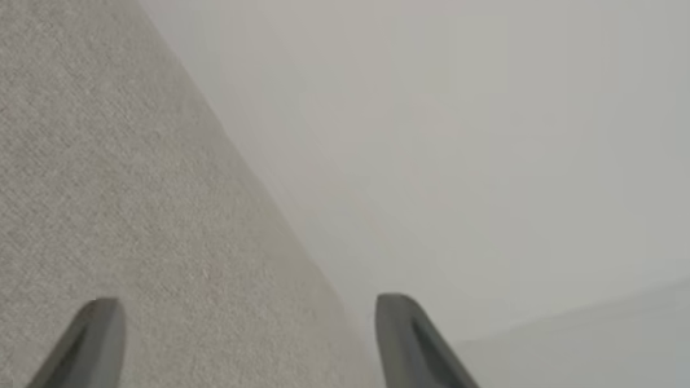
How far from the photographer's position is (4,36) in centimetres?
22.4

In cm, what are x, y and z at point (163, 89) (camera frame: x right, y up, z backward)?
(-9.3, 5.4, -31.9)

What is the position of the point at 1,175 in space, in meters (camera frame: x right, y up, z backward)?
(-0.113, 0.006, -0.196)

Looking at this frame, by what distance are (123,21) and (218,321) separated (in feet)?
0.533

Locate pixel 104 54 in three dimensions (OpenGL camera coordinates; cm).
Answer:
(-11.0, 6.4, -28.1)

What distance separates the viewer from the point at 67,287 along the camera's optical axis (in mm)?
203

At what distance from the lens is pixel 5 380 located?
6.68 inches

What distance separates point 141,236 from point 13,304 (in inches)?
2.82

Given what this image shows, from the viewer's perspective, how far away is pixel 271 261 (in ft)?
1.130

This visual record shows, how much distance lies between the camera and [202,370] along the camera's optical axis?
0.250 metres

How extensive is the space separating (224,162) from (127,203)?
10.5 centimetres

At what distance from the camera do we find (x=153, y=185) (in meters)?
0.272

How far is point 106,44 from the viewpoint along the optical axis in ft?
0.943

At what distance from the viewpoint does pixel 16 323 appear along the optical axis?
180 mm

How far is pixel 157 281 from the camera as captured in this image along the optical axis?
9.67 inches
